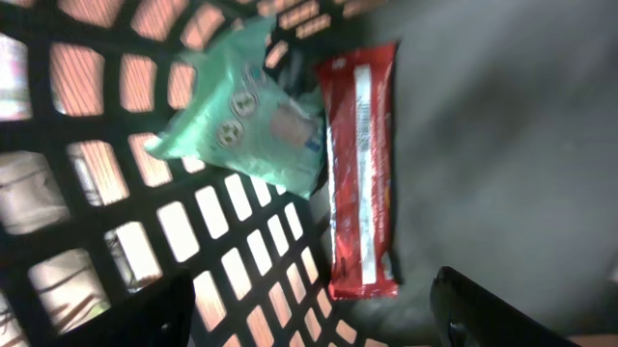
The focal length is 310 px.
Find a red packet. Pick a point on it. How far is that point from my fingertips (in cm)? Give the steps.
Where the fingertips would meet: at (308, 284), depth: about 9.5 cm
Red packet: at (354, 73), depth: about 20.2 cm
Forward = object depth - fingertip depth = 20.2 - 9.5 = 10.7 cm
Right of the fingertips: about 2.9 cm
Down from the fingertips: about -9.8 cm
Distance = sqrt(forward^2 + right^2 + down^2) = sqrt(10.7^2 + 2.9^2 + (-9.8)^2) = 14.8 cm
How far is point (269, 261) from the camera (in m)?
0.191
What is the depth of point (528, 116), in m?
0.187
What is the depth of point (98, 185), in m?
0.113
